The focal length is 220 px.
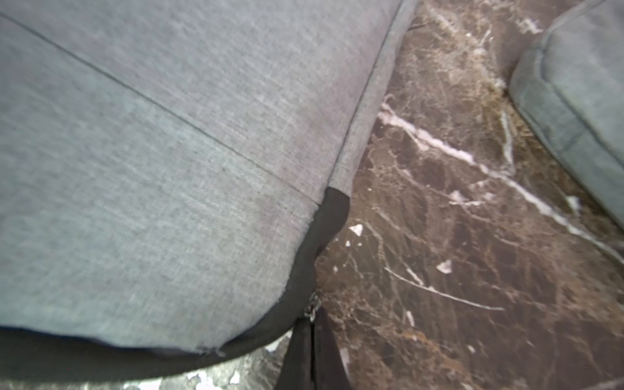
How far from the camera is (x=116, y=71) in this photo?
65 mm

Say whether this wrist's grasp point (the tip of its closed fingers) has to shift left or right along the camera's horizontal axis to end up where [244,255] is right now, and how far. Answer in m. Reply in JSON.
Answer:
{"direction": "left", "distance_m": 0.022}

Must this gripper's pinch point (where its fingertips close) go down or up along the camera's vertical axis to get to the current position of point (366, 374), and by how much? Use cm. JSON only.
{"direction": "down", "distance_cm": 3.4}

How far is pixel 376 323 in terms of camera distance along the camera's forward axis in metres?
0.115

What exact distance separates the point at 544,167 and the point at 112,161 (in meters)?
0.217

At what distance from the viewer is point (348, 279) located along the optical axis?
0.119 meters

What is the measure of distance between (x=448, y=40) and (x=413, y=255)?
0.462 feet

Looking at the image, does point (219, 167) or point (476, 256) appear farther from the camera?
point (476, 256)

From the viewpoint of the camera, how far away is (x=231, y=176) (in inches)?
2.83

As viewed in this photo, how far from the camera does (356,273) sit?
4.72 inches

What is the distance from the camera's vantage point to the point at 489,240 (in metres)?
0.126

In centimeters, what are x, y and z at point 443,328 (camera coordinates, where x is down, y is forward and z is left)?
(6.6, 11.6, -7.2)

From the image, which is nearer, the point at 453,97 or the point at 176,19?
the point at 176,19

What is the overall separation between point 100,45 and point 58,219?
4.8cm

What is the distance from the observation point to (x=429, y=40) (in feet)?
0.495

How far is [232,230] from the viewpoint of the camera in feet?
0.233

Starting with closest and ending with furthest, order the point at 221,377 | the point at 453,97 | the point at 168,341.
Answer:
1. the point at 168,341
2. the point at 221,377
3. the point at 453,97

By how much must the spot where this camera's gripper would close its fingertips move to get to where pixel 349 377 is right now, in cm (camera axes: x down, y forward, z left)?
(3.5, 1.5, -1.9)

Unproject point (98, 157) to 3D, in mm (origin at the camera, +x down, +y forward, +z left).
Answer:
(-10, 61, 60)

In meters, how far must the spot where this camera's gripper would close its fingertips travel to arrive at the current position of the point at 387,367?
0.053

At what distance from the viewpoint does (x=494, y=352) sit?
11.5 centimetres

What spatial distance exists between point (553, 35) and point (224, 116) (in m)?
0.181

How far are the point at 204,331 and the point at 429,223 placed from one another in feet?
0.396

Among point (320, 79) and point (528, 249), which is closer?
point (320, 79)

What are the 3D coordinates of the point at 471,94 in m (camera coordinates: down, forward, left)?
(-0.063, 0.144, -0.107)

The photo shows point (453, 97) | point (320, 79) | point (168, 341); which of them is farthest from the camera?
point (453, 97)

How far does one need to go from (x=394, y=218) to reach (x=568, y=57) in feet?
0.392
